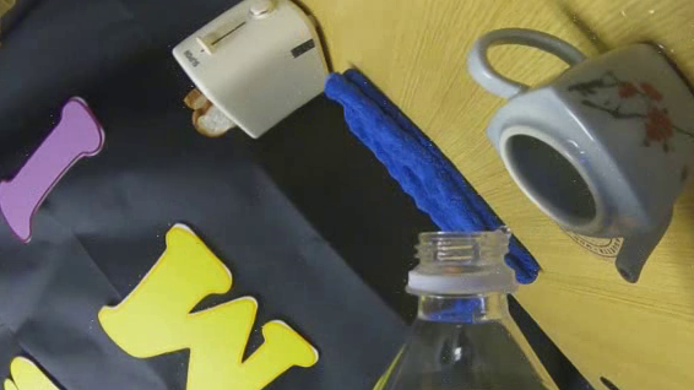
From where the picture was taken, the point at (459, 150) is about 339 millimeters away.
As the crow flies, the point at (299, 296) to the point at (655, 3) is 598 millimeters.
Between the point at (655, 3) and the point at (228, 375), the one lying at greater depth is the point at (228, 375).
